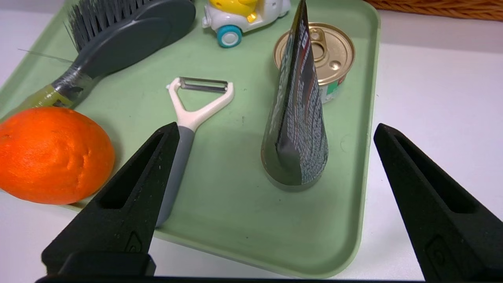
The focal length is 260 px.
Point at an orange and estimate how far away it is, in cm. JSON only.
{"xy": [56, 148], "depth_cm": 17.2}
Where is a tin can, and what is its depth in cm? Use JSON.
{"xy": [332, 44], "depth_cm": 21.3}
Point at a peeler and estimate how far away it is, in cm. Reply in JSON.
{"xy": [191, 119], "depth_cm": 23.5}
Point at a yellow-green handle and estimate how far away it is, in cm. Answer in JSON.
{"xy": [46, 97], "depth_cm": 23.9}
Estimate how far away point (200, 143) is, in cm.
23.5
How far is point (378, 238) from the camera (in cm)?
18.6
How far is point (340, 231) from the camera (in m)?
0.19
